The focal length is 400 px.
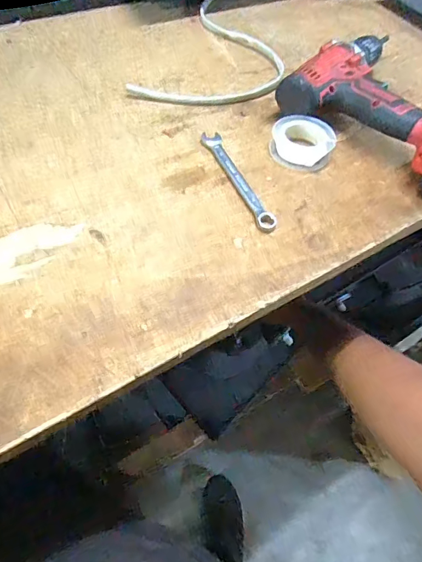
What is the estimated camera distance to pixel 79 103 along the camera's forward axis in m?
0.419

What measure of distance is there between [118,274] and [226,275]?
80 millimetres

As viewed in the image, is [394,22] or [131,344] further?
[394,22]

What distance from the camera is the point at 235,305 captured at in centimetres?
28.8

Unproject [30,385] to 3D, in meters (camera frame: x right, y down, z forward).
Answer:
(-0.109, 0.063, 0.245)

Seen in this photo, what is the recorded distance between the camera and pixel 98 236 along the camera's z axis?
31.7 centimetres

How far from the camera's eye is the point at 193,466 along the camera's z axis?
0.935 meters

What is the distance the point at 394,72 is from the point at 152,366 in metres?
0.496

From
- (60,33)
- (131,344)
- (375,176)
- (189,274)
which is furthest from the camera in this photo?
(60,33)

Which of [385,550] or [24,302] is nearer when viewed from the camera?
[24,302]

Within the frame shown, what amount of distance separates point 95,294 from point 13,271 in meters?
0.063

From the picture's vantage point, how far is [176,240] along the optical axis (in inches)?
12.55

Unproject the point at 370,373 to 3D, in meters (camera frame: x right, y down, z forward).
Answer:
(0.155, 0.090, 0.391)

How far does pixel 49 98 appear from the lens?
0.420 meters

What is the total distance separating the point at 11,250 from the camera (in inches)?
11.97

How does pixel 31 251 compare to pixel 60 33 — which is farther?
pixel 60 33

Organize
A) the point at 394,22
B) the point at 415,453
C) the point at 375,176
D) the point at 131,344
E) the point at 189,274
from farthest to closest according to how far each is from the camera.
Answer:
1. the point at 394,22
2. the point at 375,176
3. the point at 415,453
4. the point at 189,274
5. the point at 131,344

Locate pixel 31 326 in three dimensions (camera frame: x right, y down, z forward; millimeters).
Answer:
(-119, 30, 269)

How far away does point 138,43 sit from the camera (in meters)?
0.505

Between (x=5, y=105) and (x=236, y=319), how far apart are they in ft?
1.071

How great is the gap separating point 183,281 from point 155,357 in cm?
6.2

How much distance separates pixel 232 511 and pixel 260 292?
2.610 feet

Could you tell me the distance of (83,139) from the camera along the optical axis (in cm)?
38.4
